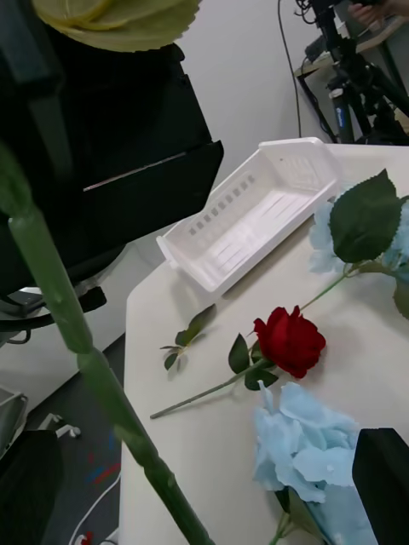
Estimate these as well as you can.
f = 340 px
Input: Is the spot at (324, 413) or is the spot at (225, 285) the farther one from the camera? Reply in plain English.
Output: It would be the spot at (225, 285).
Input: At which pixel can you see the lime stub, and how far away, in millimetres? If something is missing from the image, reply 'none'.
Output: none
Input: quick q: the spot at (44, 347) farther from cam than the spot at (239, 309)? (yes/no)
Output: yes
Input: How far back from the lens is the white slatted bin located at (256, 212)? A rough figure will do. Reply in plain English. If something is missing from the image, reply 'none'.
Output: Maybe 837 millimeters.
